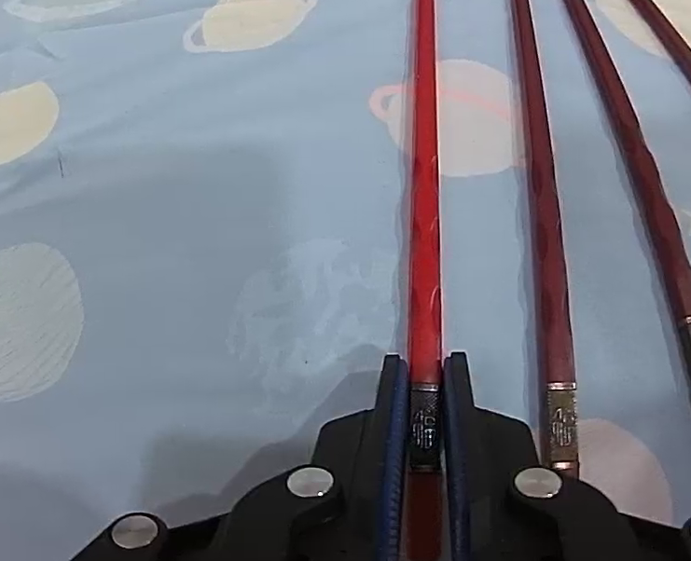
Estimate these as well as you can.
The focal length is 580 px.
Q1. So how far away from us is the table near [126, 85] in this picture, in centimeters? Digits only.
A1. 17.0

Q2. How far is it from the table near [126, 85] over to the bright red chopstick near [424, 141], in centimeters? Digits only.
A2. 9.9

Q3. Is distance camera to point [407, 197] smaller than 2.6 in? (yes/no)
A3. no

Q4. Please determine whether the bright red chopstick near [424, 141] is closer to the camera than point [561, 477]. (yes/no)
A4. no

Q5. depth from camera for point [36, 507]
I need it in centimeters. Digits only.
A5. 12.4

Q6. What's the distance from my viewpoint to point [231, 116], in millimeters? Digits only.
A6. 161

